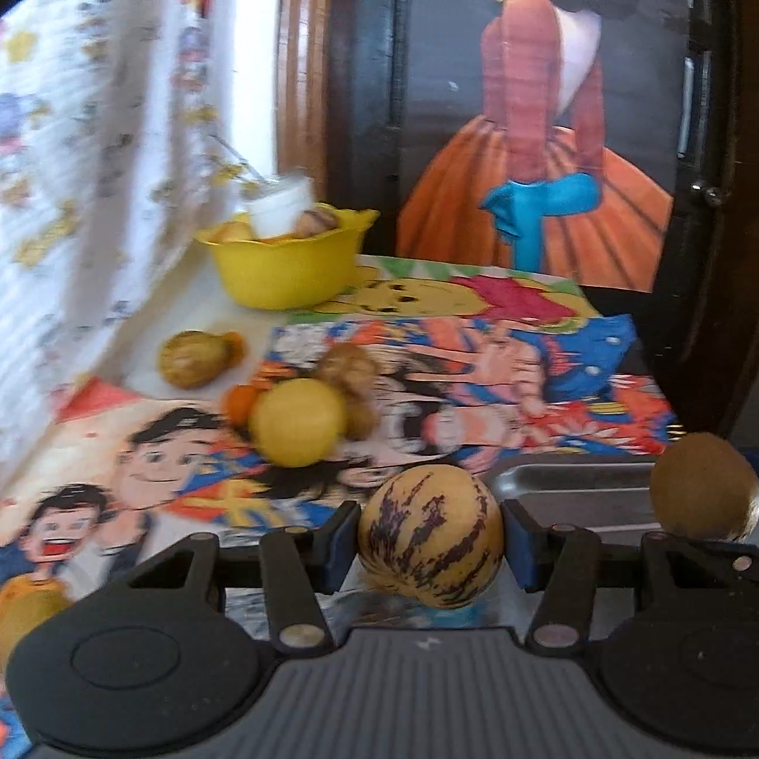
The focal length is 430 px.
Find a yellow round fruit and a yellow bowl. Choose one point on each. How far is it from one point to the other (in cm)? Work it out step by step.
Yellow round fruit: pixel (298, 421), depth ≈ 25.4 cm
Yellow bowl: pixel (286, 263), depth ≈ 42.1 cm
Gap across the image ≈ 17.3 cm
Depth gap = 42.1 − 25.4 = 16.7 cm
Total distance = √(gap across the image² + depth gap²) = √(17.3² + 16.7²) = 24.0 cm
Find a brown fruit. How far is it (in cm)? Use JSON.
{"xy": [704, 491], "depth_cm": 17.2}
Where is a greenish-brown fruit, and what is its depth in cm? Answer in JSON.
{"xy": [192, 358], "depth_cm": 32.1}
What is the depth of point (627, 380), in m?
0.372
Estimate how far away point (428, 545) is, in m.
0.119
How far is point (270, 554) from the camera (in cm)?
8.9
